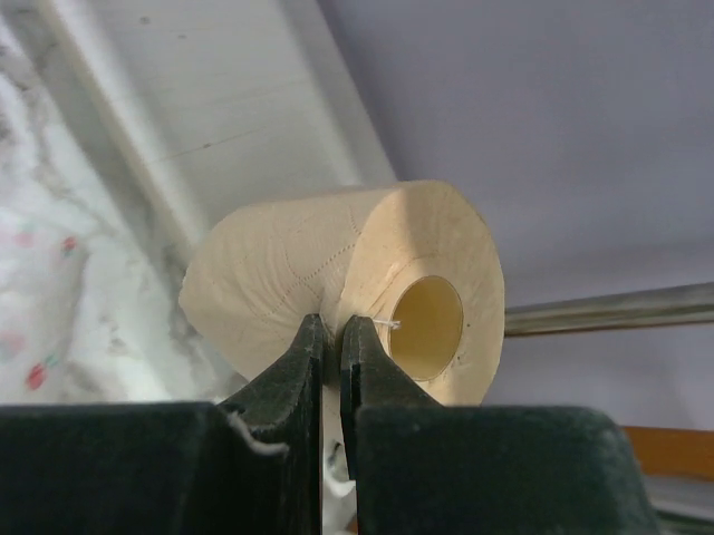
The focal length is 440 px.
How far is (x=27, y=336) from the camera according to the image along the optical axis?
0.762 ft

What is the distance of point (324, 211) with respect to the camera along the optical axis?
15.9 centimetres

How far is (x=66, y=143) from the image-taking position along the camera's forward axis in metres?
0.262

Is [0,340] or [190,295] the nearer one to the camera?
[190,295]

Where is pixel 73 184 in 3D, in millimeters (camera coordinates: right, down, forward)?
(-172, -51, 261)

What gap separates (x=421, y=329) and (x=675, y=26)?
0.237 m

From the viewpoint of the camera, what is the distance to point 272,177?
287mm

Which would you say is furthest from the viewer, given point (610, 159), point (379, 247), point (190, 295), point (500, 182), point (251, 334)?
point (500, 182)

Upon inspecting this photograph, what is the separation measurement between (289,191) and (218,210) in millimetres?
56

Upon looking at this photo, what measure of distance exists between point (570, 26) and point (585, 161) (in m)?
0.088

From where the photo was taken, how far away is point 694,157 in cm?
27.0

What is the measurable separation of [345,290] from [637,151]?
0.833 feet

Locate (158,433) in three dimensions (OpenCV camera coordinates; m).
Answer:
(-0.015, 0.012, 0.033)

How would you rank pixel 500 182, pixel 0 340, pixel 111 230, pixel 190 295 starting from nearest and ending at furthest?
pixel 190 295 < pixel 0 340 < pixel 111 230 < pixel 500 182

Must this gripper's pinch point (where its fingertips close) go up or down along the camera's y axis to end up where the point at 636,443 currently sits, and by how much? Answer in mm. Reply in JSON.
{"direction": "down", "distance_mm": 103}

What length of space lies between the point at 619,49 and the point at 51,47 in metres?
0.350

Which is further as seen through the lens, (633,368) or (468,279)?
(633,368)

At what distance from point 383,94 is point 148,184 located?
8.66 inches

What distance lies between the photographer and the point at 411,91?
36.0cm

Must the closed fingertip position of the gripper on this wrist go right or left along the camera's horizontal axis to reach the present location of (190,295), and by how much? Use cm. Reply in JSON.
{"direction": "left", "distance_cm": 6.9}

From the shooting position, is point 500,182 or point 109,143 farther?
point 500,182

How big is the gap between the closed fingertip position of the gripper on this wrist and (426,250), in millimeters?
43

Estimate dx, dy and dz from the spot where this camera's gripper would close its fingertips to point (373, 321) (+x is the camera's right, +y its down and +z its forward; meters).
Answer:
(0.011, -0.002, -0.015)

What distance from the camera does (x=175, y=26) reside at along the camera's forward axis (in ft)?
0.841

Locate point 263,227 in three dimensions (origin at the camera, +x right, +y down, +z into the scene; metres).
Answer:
(-0.038, -0.017, 0.176)

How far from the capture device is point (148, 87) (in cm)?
23.8

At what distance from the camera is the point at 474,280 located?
0.619ft
